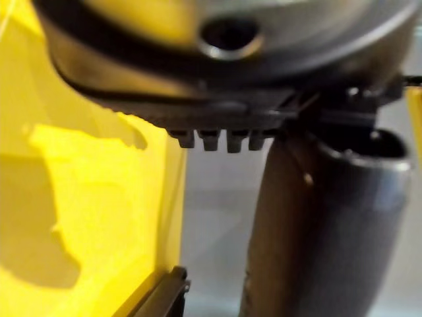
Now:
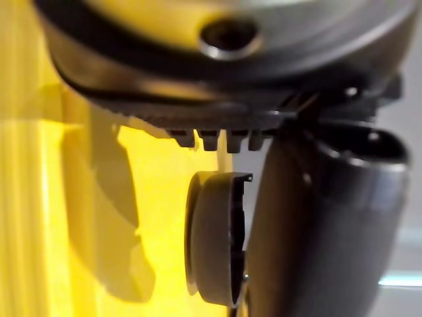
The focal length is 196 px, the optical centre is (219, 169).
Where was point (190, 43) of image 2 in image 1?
moved
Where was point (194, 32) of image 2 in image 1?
moved
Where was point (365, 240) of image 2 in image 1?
moved
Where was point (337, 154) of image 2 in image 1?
on the gripper
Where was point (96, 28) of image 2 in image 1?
on the gripper
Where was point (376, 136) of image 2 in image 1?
on the gripper
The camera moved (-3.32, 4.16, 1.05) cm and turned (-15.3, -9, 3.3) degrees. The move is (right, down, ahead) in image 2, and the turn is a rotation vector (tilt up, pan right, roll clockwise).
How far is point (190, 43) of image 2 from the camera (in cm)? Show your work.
Same point in image 1: it moved, so can't triangulate
Depth ≈ 4.1 cm
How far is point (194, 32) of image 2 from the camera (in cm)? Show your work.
Same point in image 1: it moved, so can't triangulate
Depth ≈ 4.0 cm
